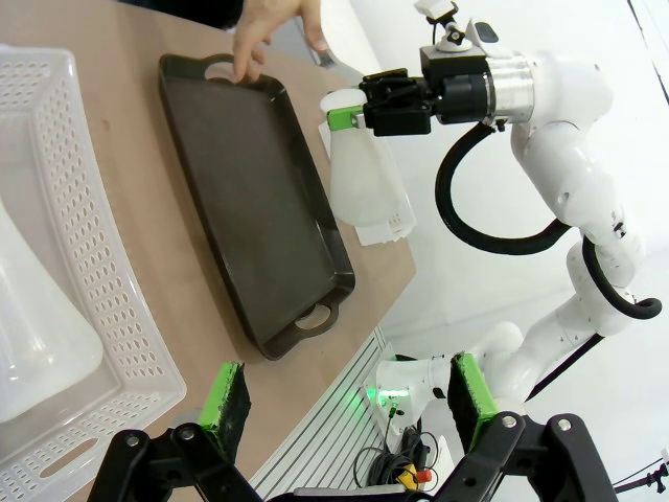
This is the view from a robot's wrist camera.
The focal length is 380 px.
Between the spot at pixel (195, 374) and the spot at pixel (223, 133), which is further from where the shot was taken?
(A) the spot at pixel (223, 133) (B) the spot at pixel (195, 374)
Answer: (A) the spot at pixel (223, 133)
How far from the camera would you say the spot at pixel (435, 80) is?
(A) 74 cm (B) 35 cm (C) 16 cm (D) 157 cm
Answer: (B) 35 cm
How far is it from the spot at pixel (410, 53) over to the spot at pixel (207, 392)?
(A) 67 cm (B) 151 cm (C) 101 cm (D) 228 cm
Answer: (B) 151 cm
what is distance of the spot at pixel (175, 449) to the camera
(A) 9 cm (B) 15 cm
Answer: (A) 9 cm
